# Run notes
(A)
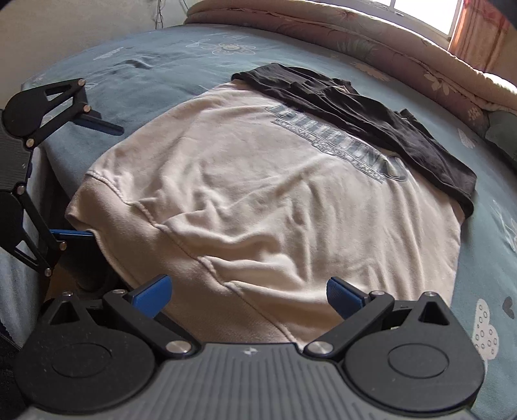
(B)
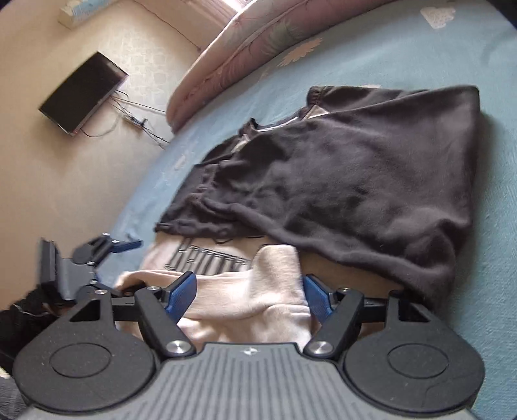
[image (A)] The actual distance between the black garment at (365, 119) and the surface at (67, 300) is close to 0.455 m.
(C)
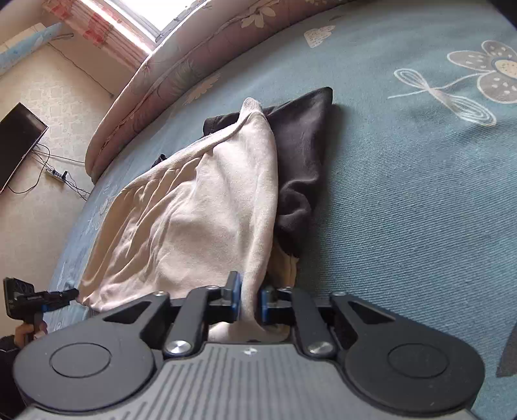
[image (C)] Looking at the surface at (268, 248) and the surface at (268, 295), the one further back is the surface at (268, 248).
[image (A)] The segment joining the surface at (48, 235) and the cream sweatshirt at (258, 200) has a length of 0.196 m.
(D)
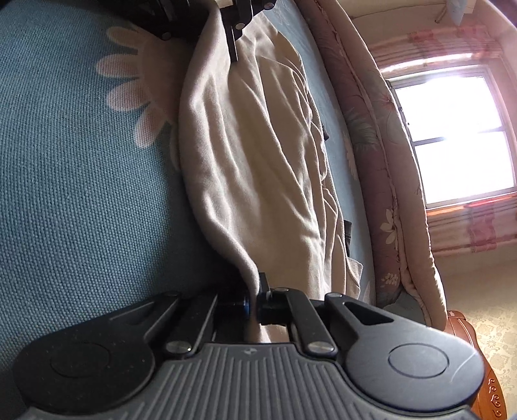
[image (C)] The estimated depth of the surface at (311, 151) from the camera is 0.185 m.
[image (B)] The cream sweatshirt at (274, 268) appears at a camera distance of 0.144 m.
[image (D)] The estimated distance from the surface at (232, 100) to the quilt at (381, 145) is 0.777 m.
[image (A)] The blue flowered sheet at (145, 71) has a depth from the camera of 0.446 m.
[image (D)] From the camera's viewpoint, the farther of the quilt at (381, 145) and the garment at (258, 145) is the quilt.
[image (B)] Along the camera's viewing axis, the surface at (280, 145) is 0.268 m out.
